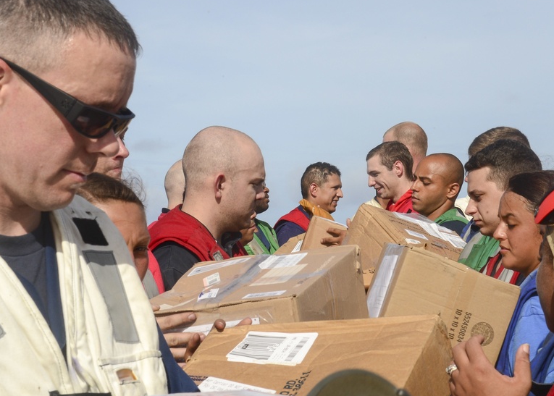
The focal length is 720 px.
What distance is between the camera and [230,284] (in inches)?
128

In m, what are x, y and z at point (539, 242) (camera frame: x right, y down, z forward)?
(1.28, 0.22, 3.49)

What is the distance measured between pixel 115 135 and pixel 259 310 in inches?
51.6

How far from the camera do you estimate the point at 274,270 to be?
3.27 m

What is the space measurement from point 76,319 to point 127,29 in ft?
2.24

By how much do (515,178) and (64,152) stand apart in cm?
257

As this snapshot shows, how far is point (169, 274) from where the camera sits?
4.45 metres

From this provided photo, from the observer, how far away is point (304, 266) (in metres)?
3.18

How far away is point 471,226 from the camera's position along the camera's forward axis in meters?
5.39

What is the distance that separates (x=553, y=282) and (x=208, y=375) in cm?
120

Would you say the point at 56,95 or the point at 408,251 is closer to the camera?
the point at 56,95

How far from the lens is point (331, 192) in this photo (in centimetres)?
1027

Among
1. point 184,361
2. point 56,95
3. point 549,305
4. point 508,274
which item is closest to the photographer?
point 56,95

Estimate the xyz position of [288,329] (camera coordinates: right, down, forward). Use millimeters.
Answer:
(42, 475, 2619)

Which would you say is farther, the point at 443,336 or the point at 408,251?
the point at 408,251

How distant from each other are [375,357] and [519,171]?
2904 mm

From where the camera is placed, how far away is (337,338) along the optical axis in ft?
8.12

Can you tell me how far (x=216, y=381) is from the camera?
2428mm

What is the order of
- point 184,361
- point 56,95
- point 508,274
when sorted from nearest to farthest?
point 56,95 < point 184,361 < point 508,274

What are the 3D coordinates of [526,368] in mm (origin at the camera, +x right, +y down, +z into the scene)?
(758, 517, 2174)

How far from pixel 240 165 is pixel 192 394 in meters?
3.49

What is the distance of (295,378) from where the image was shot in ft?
7.66

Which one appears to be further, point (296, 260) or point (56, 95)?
point (296, 260)
